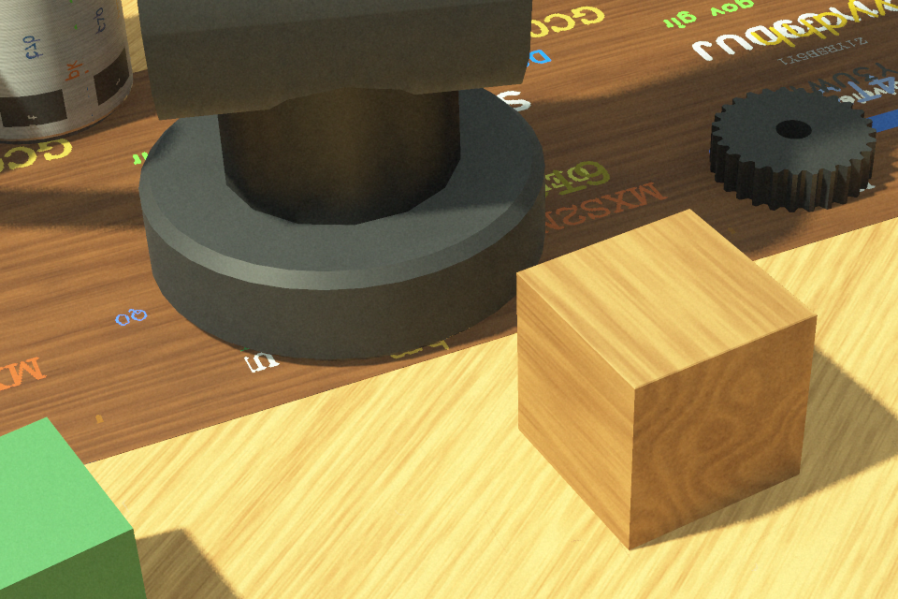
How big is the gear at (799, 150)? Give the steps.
Physical size: about 5.6 cm
Edge pixels: (710, 144), (873, 155)
Size in the image = sqrt((873 - 710)^2 + (155 - 144)^2) = 163 px
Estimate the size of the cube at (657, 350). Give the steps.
Physical size: about 8.2 cm
Edge pixels: (608, 239), (727, 505)
Size in the image = sqrt((727 - 608)^2 + (505 - 239)^2) = 291 px
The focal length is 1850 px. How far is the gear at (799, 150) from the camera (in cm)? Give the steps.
Depth = focal length * physical size / size in the image = 1850 * 5.6 / 163 = 63.6 cm
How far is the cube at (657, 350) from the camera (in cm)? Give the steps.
Depth = focal length * physical size / size in the image = 1850 * 8.2 / 291 = 52.1 cm
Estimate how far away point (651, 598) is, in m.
0.495
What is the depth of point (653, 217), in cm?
63.4
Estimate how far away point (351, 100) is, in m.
0.549
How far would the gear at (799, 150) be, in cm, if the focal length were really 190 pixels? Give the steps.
Depth = focal length * physical size / size in the image = 190 * 5.6 / 163 = 6.5 cm
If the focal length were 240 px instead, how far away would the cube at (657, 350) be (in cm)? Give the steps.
Depth = focal length * physical size / size in the image = 240 * 8.2 / 291 = 6.8 cm
